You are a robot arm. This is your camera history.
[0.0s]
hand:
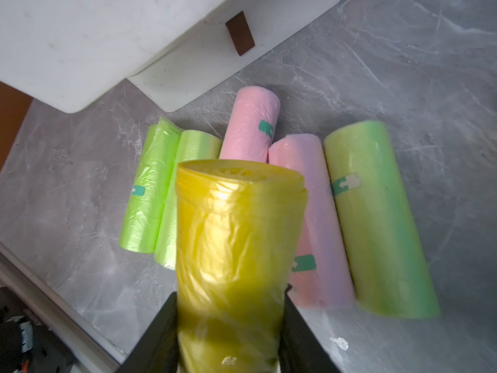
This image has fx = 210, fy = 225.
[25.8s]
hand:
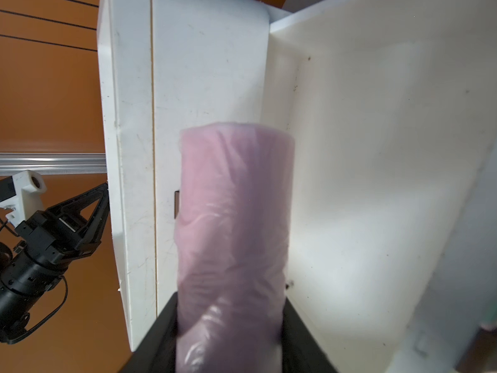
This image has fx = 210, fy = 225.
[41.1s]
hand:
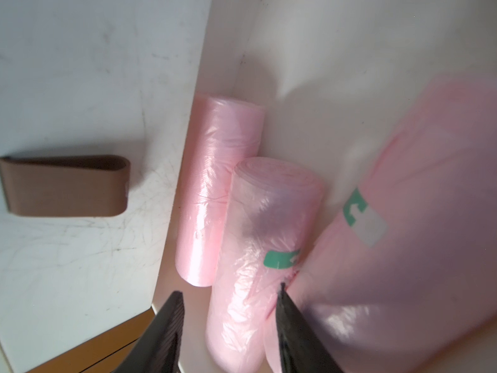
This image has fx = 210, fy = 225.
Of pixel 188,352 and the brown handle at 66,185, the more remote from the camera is pixel 188,352.
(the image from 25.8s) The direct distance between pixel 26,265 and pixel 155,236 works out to 248 mm.
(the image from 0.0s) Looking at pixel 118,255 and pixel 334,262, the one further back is pixel 118,255.
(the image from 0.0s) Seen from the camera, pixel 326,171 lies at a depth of 186 mm.
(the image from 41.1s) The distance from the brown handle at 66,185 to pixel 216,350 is 129 mm.
